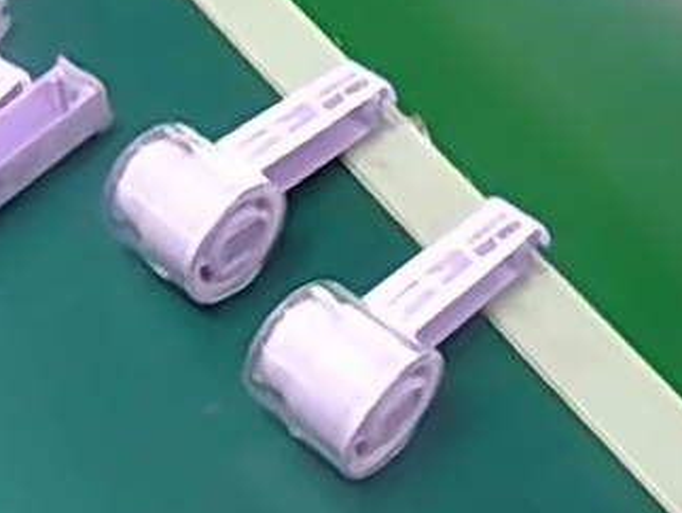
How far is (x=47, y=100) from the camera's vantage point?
64.2cm

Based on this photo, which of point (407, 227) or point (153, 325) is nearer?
point (153, 325)

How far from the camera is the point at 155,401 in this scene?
581 millimetres

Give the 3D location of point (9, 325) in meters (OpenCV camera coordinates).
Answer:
(-0.147, 0.030, 0.620)

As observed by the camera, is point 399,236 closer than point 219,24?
Yes

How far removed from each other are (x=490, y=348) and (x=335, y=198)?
4.35 inches

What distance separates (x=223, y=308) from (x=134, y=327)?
0.04 metres

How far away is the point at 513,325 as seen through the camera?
0.61m

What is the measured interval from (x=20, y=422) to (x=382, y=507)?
15.9 centimetres

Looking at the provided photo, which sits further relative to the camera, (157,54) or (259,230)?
(157,54)

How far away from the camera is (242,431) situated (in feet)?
1.88

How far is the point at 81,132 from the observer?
25.56 inches

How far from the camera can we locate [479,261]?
59.4 cm

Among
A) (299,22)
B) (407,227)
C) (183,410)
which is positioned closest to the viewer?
(183,410)

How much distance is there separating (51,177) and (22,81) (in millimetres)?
46

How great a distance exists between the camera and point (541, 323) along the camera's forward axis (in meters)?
0.61

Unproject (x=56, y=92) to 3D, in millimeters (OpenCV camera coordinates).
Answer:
(-131, -75, 645)

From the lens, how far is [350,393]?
0.53 m

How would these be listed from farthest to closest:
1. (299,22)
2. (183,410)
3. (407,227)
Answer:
(299,22), (407,227), (183,410)

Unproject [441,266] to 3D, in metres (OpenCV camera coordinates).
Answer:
(0.042, 0.004, 0.587)

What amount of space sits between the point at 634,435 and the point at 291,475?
141 mm

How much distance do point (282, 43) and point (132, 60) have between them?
0.09 metres

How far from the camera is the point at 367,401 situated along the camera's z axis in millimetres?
524
